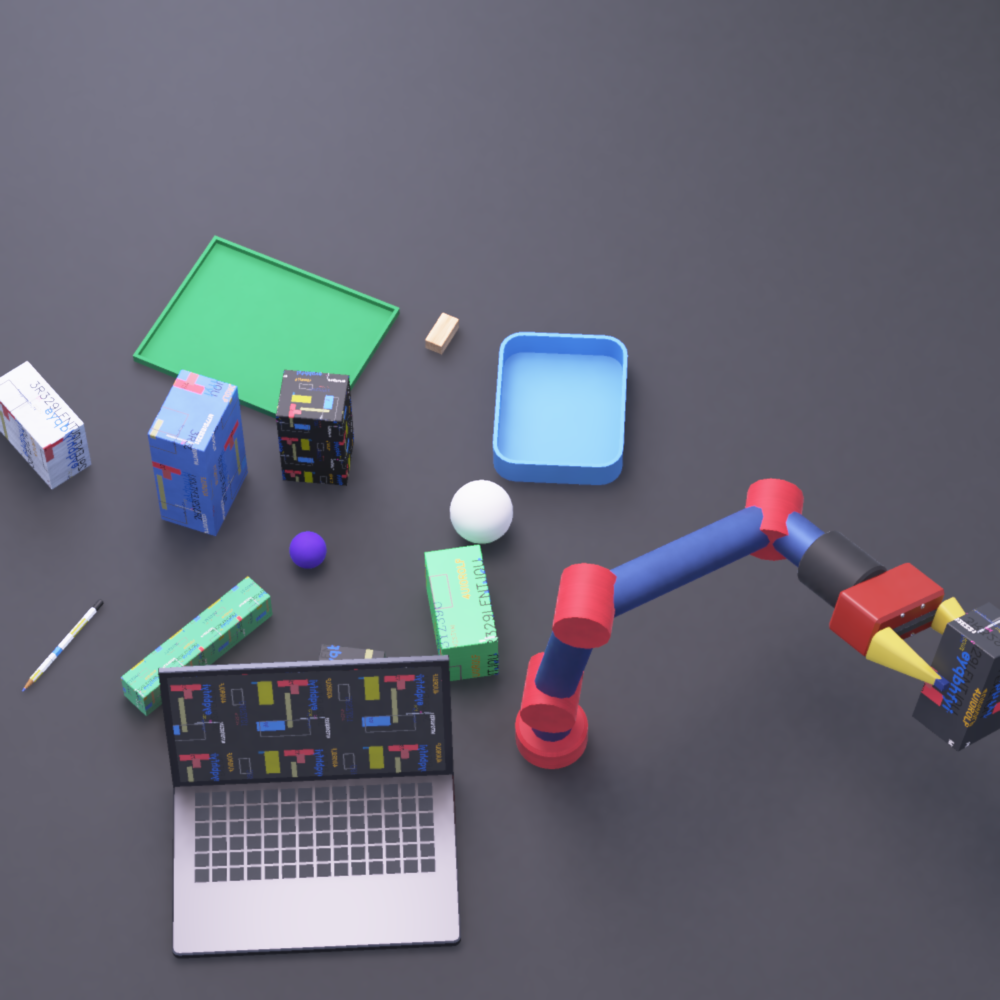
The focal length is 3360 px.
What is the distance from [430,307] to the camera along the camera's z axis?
13.489ft

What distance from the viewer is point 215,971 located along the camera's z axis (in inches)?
142.38

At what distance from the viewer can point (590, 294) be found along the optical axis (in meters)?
4.121

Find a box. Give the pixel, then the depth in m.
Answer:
[199,641], 3.799 m

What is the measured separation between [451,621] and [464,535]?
147mm

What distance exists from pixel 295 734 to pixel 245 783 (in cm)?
10.0

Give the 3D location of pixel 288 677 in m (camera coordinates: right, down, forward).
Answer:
(-0.227, 0.191, 3.608)

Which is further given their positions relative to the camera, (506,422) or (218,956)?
(506,422)

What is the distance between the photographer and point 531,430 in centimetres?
400.5

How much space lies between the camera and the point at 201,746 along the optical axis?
12.079 feet

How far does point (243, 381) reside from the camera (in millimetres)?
4048

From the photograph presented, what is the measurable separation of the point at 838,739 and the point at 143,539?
0.842 m

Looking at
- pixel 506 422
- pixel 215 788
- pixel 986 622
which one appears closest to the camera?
pixel 986 622

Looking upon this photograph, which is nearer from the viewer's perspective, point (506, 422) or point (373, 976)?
point (373, 976)

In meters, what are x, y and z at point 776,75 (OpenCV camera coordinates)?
(0.355, -0.545, 4.315)

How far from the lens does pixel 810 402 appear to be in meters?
4.028

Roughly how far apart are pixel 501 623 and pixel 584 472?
21.7cm

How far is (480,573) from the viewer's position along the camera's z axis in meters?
3.810
